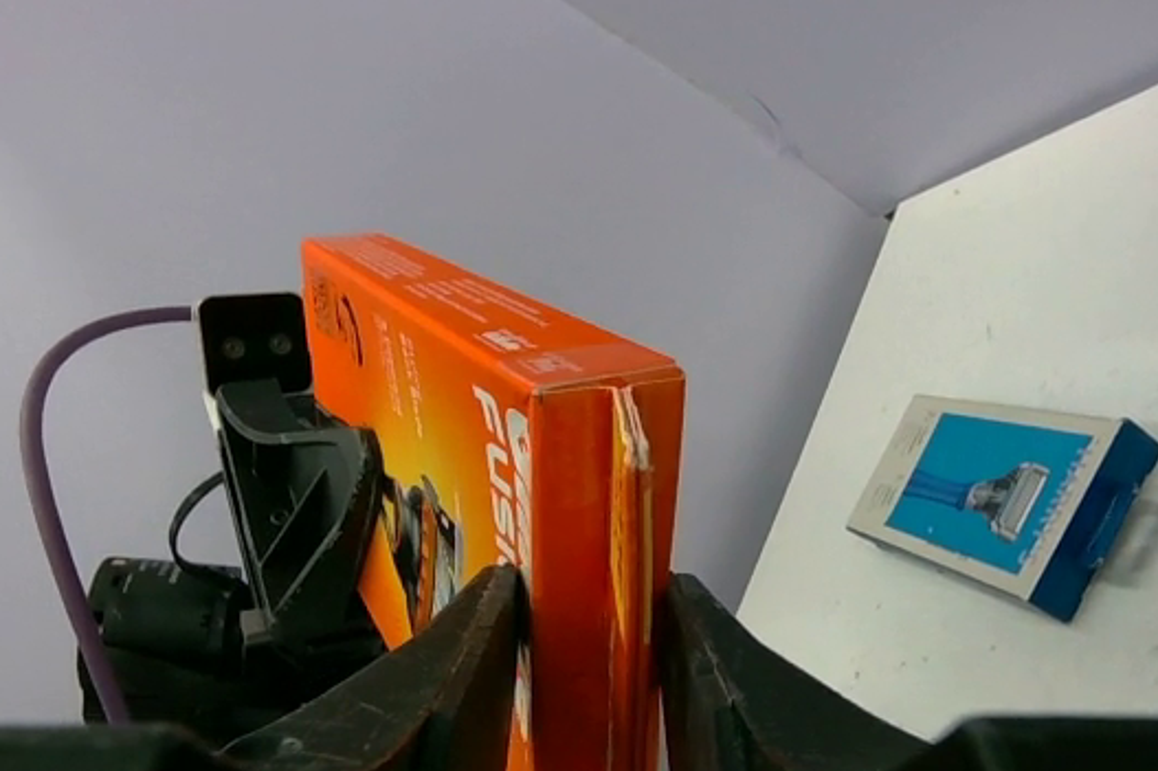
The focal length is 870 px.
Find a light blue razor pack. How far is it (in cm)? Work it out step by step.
Location: (1014, 497)
Endpoints: (968, 575), (1037, 411)
Size in pixels = √((1037 − 968)² + (575 − 411)²) = 178 px
True size ≈ 11.0 cm
Distance = focal length × true size ÷ size in pixels = 870 × 11.0 ÷ 178 = 53.8 cm
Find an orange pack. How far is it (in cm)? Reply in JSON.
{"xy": [486, 392], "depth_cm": 13.7}
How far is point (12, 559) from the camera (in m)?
0.641
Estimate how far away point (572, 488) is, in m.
0.125
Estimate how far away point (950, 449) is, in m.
0.580
